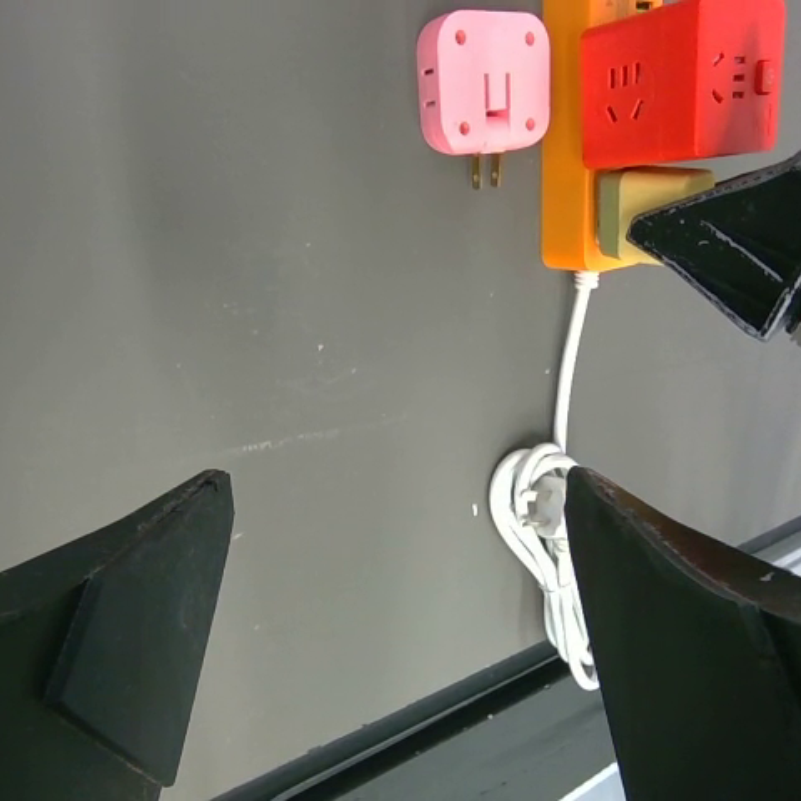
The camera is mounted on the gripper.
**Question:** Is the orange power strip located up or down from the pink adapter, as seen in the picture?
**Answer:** down

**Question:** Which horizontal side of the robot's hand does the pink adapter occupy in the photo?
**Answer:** right

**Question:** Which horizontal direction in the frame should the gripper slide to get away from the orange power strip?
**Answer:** left

